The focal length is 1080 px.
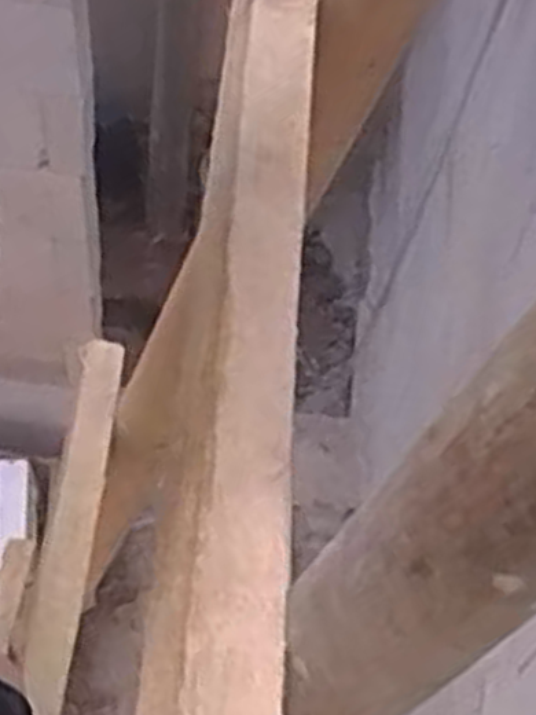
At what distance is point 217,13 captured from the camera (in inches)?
109.99

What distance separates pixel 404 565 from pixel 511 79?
4.932ft

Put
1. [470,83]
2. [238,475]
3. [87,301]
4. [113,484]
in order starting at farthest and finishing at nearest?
[87,301], [470,83], [113,484], [238,475]

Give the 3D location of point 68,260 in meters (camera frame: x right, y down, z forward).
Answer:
(-0.402, -0.195, 2.161)

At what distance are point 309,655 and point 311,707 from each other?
0.083 ft

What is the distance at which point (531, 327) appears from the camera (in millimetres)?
245

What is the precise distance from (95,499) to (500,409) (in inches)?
26.08

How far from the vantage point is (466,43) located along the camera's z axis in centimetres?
189.9

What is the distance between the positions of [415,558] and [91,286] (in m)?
2.097

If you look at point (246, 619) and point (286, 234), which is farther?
point (286, 234)

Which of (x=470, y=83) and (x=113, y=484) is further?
(x=470, y=83)

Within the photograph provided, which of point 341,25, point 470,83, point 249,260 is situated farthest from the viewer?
point 470,83

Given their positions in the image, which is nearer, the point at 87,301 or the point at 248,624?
the point at 248,624

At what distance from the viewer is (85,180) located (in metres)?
2.028

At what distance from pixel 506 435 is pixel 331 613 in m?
0.104

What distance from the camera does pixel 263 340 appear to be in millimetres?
420

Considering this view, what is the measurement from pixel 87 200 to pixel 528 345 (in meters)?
1.928

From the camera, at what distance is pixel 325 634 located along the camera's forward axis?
334 mm

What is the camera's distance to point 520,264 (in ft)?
5.276

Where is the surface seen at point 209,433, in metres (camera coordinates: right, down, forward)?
(-0.021, 0.027, 0.392)

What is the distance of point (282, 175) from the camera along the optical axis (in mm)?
469

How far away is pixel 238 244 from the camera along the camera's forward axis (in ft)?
1.443

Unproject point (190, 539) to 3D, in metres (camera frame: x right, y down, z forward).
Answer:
(-0.026, 0.061, 0.373)
